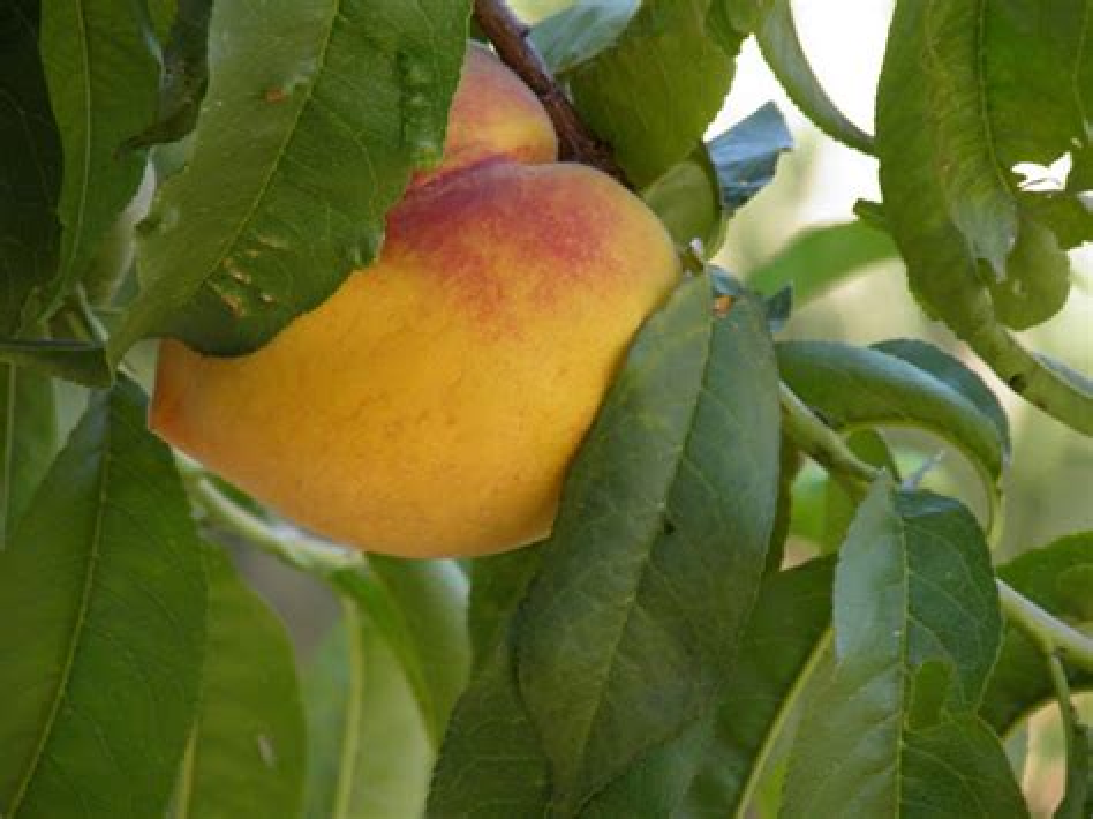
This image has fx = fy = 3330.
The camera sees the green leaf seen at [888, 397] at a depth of 0.507 m.
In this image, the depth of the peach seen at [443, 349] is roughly 0.429 m.
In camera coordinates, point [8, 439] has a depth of 0.529 m.
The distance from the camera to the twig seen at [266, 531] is 0.592 m.
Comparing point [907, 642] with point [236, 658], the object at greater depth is point [236, 658].
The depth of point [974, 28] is 0.451 m.
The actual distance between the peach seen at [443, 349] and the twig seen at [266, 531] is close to 0.170 m.
